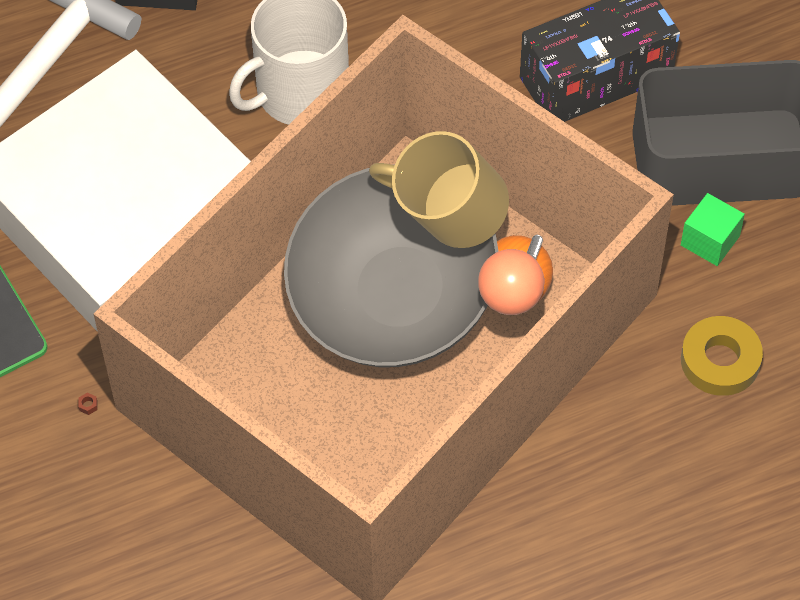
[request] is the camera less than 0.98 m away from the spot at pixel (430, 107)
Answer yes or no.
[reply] No.
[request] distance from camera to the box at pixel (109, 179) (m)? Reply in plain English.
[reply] The box at pixel (109, 179) is at a depth of 2.15 m.
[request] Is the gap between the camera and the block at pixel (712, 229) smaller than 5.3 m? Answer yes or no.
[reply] Yes.
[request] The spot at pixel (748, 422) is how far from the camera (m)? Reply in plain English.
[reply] The camera is separated from the spot at pixel (748, 422) by 2.10 m.
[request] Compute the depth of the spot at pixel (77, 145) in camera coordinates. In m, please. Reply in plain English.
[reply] The distance from the camera to the spot at pixel (77, 145) is 2.17 m.
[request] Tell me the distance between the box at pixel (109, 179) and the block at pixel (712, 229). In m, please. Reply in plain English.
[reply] Taking depth into account, the box at pixel (109, 179) and the block at pixel (712, 229) are 0.55 m apart.
